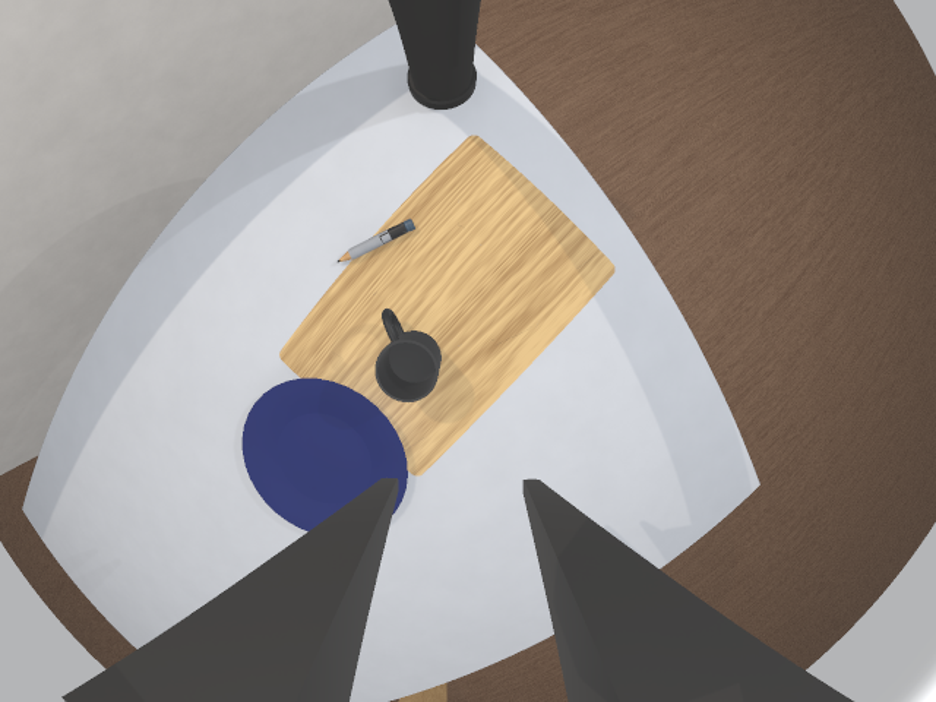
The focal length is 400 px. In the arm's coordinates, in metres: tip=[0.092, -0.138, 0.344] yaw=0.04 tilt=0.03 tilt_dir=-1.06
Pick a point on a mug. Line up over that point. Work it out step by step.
Mug: at (407, 361)
Going straight down, the gripper lands at: (458, 336)
Gap right in the picture ≈ -0.065 m
Gap up in the picture ≈ -0.032 m
Picture right, in the arm's axes = (cos(yaw), sin(yaw)) = (cos(0.04), sin(0.04)) = (0.999, 0.040)
Picture up, in the arm's axes = (-sin(yaw), cos(yaw)) = (-0.040, 0.999)
Move = gap right · picture right + gap up · picture up = -0.065 · (0.999, 0.040) + (-0.032) · (-0.040, 0.999) = (-0.064, -0.035) m
Goal = tip + move = (0.092, -0.138) + (-0.064, -0.035) = (0.028, -0.173) m
Distance to move = √((-0.064)² + (-0.035)²) = 0.073 m
Lined up before the move (within 0.02 m)? 0.073 ≥ 0.02, so no
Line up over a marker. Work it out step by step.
Marker: at (378, 240)
Going straight down, the gripper lands at: (458, 336)
Gap right in the picture ≈ -0.098 m
Gap up in the picture ≈ 0.120 m
Picture right, in the arm's axes = (cos(yaw), sin(yaw)) = (cos(0.04), sin(0.04)) = (0.999, 0.040)
Picture up, in the arm's axes = (-sin(yaw), cos(yaw)) = (-0.040, 0.999)
Move = gap right · picture right + gap up · picture up = -0.098 · (0.999, 0.040) + 0.120 · (-0.040, 0.999) = (-0.103, 0.116) m
Goal = tip + move = (0.092, -0.138) + (-0.103, 0.116) = (-0.011, -0.022) m
Distance to move = √((-0.103)² + 0.116²) = 0.155 m
Lined up before the move (within 0.02 m)? 0.155 ≥ 0.02, so no
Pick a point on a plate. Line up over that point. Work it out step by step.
Plate: at (319, 449)
Going straight down, the gripper lands at: (458, 336)
Gap right in the picture ≈ -0.195 m
Gap up in the picture ≈ -0.159 m
Picture right, in the arm's axes = (cos(yaw), sin(yaw)) = (cos(0.04), sin(0.04)) = (0.999, 0.040)
Picture up, in the arm's axes = (-sin(yaw), cos(yaw)) = (-0.040, 0.999)
Move = gap right · picture right + gap up · picture up = -0.195 · (0.999, 0.040) + (-0.159) · (-0.040, 0.999) = (-0.188, -0.167) m
Goal = tip + move = (0.092, -0.138) + (-0.188, -0.167) = (-0.096, -0.305) m
Distance to move = √((-0.188)² + (-0.167)²) = 0.251 m
Lined up before the move (within 0.02 m)? 0.251 ≥ 0.02, so no
